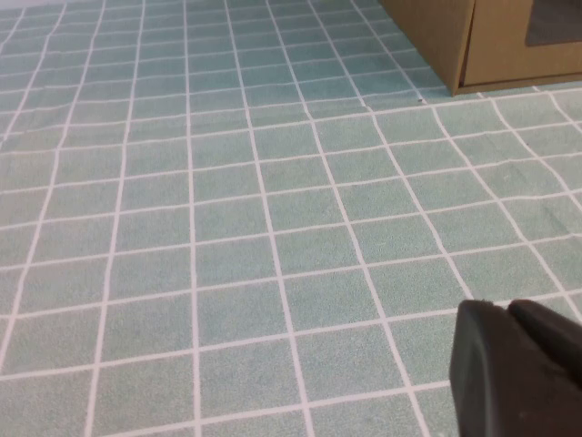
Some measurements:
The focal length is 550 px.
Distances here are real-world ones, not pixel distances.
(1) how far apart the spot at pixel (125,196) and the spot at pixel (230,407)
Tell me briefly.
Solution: ~6.9 inches
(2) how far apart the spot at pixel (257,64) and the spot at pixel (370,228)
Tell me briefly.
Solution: ~9.6 inches
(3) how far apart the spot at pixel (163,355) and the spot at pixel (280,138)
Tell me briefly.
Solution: ~7.8 inches
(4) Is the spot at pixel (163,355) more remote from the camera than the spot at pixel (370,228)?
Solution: nope
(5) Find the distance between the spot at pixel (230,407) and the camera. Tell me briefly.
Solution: Approximately 9.4 inches.
